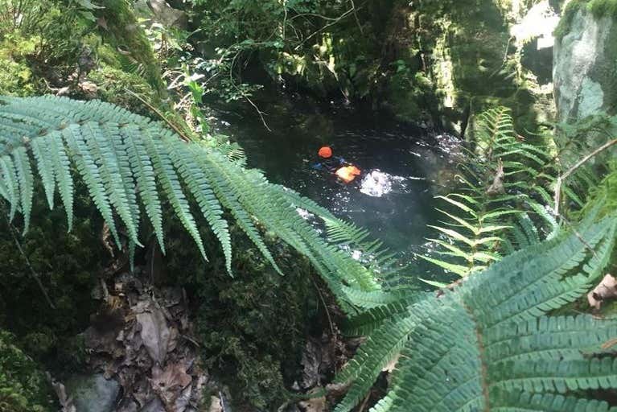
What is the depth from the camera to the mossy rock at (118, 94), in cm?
239.3
